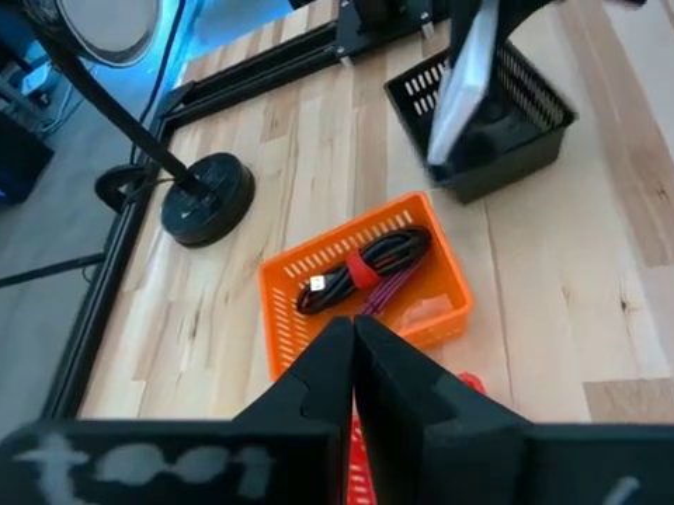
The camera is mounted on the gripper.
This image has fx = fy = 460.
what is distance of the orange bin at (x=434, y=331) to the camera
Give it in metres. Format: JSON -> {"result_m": 0.319}
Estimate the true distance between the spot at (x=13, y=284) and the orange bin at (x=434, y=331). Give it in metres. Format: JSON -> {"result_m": 3.054}
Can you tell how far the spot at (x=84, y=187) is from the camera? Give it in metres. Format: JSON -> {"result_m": 2.874}
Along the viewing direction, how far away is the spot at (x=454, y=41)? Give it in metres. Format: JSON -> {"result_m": 0.353}
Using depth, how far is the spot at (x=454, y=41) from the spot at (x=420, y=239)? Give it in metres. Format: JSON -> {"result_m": 0.154}
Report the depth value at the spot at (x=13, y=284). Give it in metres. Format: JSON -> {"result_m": 2.611}
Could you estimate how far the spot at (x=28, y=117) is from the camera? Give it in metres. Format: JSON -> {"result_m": 3.355}
